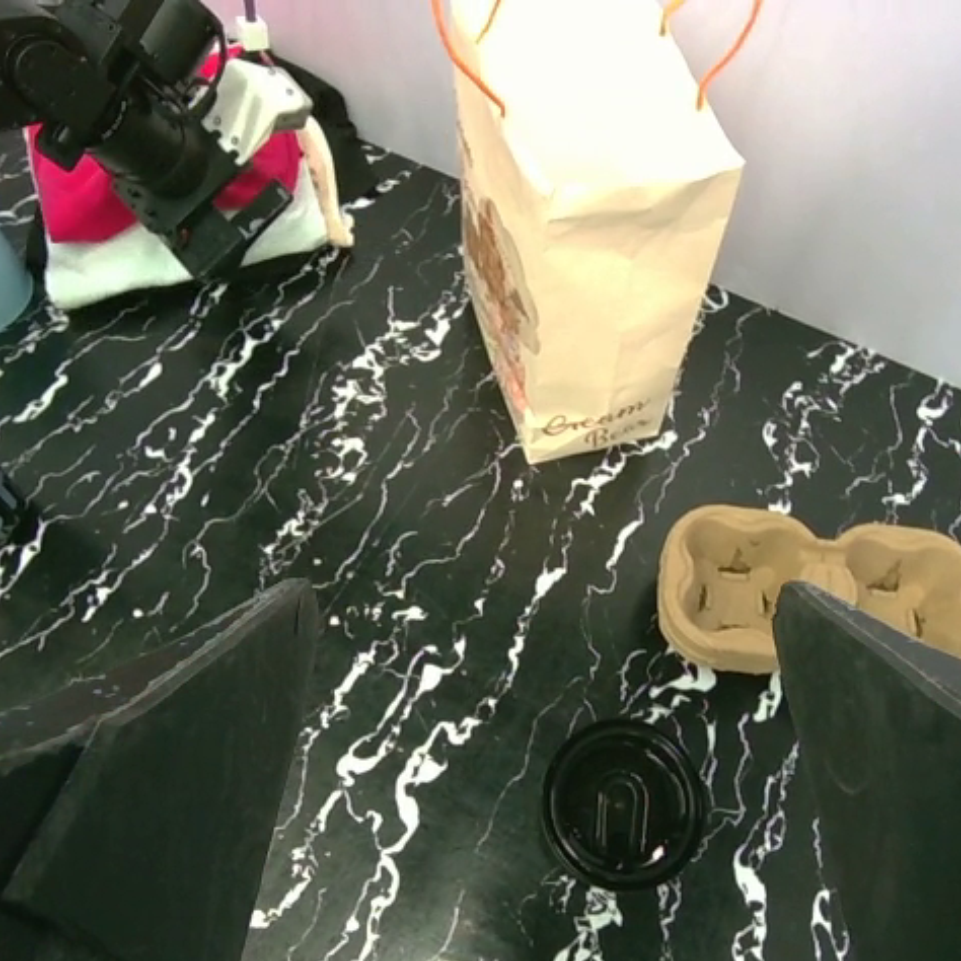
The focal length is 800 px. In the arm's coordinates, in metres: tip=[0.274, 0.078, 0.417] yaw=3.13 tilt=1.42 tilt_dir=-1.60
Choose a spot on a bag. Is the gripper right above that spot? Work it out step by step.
Bag: at (601, 171)
Spot straight below the gripper: (495, 866)
Offset right in the image: about 0.040 m
Offset up in the image: about 0.299 m
Image right, in the arm's axes = (cos(yaw), sin(yaw)) = (cos(3.13), sin(3.13)) = (-1.000, 0.012)
Image up, in the arm's axes = (-sin(yaw), cos(yaw)) = (-0.012, -1.000)
Move = offset right * image right + offset up * image up = 0.040 * (-1.000, 0.012) + 0.299 * (-0.012, -1.000) = (-0.044, -0.299) m
Target = tip + move = (0.274, 0.078) + (-0.044, -0.299) = (0.230, -0.221) m
Distance to move = sqrt((-0.044)^2 + (-0.299)^2) = 0.302 m
Lined up (within 0.02 m)? 0.302 >= 0.02, so no
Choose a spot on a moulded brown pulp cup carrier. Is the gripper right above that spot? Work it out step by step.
Moulded brown pulp cup carrier: at (728, 556)
Spot straight below the gripper: (495, 866)
Offset right in the image: about 0.156 m
Offset up in the image: about 0.193 m
Image right, in the arm's axes = (cos(yaw), sin(yaw)) = (cos(3.13), sin(3.13)) = (-1.000, 0.012)
Image up, in the arm's axes = (-sin(yaw), cos(yaw)) = (-0.012, -1.000)
Move = offset right * image right + offset up * image up = 0.156 * (-1.000, 0.012) + 0.193 * (-0.012, -1.000) = (-0.158, -0.191) m
Target = tip + move = (0.274, 0.078) + (-0.158, -0.191) = (0.116, -0.113) m
Distance to move = sqrt((-0.158)^2 + (-0.191)^2) = 0.248 m
Lined up (within 0.02 m)? 0.248 >= 0.02, so no
